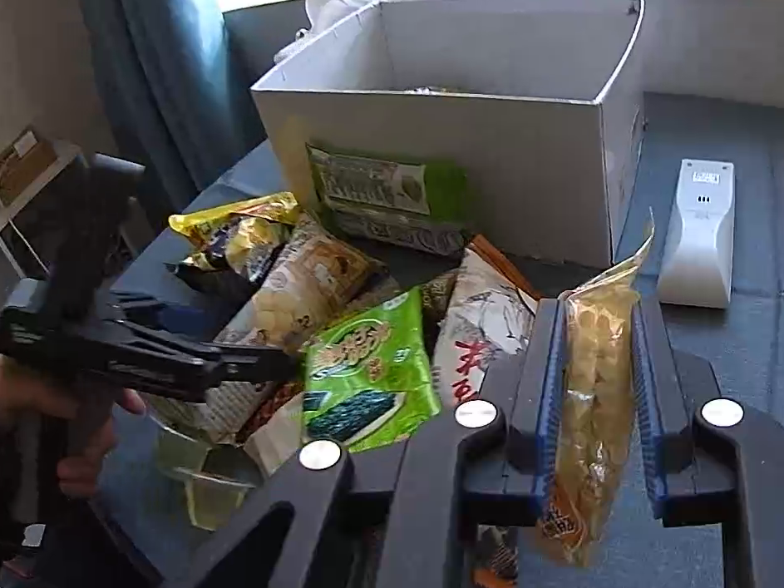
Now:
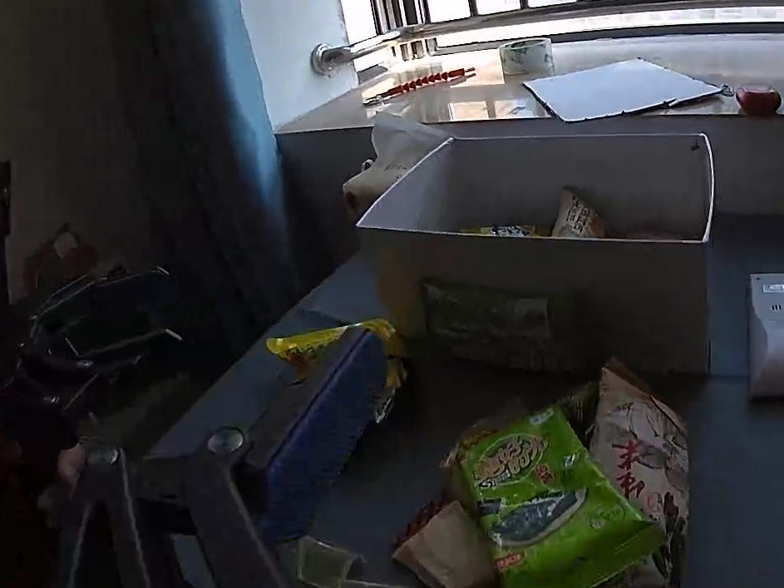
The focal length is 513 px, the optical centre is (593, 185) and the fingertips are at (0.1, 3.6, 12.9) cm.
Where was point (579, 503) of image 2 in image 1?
[395, 409]
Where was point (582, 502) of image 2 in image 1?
[398, 409]
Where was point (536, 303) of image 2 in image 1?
[414, 170]
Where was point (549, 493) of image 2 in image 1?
[371, 393]
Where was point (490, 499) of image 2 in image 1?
[317, 392]
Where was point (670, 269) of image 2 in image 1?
[559, 133]
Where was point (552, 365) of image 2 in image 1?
[436, 246]
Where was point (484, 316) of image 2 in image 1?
[365, 184]
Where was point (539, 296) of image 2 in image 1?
[420, 162]
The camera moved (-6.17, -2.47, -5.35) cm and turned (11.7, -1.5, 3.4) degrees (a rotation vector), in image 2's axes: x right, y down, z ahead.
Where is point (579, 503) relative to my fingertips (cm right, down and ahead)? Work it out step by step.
In image 1: (395, 409)
Lens distortion: too large to triangulate
Depth ≈ 21.3 cm
Right of the camera ≈ -0.7 cm
Down from the camera ≈ 15.3 cm
Offset = (right, down, depth) - fingertips = (-0.7, 15.3, 21.3) - (0.1, 3.6, 12.9) = (-0.8, 11.7, 8.4) cm
Between the fingers? no
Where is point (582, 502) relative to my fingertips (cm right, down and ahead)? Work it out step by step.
In image 1: (398, 409)
Lens distortion: too large to triangulate
Depth ≈ 21.3 cm
Right of the camera ≈ -0.5 cm
Down from the camera ≈ 15.3 cm
Offset = (right, down, depth) - fingertips = (-0.5, 15.3, 21.3) - (0.1, 3.6, 12.9) = (-0.6, 11.7, 8.4) cm
Between the fingers? no
